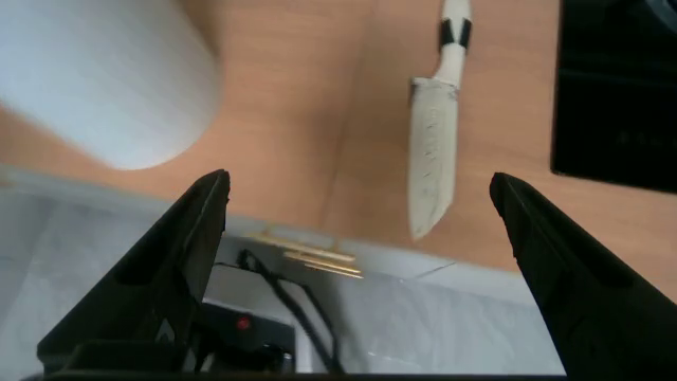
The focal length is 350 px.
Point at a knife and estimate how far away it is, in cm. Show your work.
Position in the image: (437, 158)
Endpoints: (410, 116), (457, 121)
Size in pixels = √((457 - 410)² + (121 - 116)²) = 47 px
Physical size ≈ 4.7 cm
Depth = focal length × physical size / size in pixels = 350 × 4.7 / 47 = 35.0 cm
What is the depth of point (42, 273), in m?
1.230
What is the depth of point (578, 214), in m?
0.327
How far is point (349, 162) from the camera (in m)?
0.356
